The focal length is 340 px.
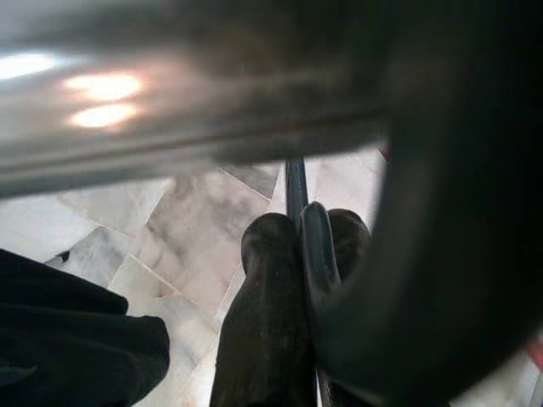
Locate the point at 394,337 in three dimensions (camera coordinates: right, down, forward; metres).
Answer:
(0.028, 0.030, 0.079)

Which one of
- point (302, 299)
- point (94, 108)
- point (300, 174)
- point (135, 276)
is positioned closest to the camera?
point (302, 299)

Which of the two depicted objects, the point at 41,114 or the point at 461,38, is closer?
the point at 461,38

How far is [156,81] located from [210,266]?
2.455ft

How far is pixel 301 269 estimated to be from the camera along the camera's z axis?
0.075 metres

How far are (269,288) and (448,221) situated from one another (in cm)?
4.1

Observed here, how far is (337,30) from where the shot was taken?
0.106m

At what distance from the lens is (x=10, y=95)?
131 mm

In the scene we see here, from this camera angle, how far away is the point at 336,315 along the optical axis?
7.7 centimetres

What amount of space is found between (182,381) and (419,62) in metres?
0.845

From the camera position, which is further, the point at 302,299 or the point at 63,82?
the point at 63,82

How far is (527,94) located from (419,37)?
3.6 centimetres

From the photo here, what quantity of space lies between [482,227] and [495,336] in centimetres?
3.0

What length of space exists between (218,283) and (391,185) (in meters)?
0.767

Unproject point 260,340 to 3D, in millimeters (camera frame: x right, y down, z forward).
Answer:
(-2, 23, 58)

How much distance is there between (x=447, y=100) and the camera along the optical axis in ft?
0.303

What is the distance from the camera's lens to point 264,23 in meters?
0.113

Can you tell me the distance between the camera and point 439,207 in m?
0.074

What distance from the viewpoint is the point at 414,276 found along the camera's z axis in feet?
0.251

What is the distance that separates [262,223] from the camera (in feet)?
0.365

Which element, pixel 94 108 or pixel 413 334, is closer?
pixel 413 334

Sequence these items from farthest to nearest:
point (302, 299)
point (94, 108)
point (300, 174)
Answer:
point (94, 108) → point (300, 174) → point (302, 299)

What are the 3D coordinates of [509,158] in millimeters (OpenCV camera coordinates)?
(57, -12, 82)
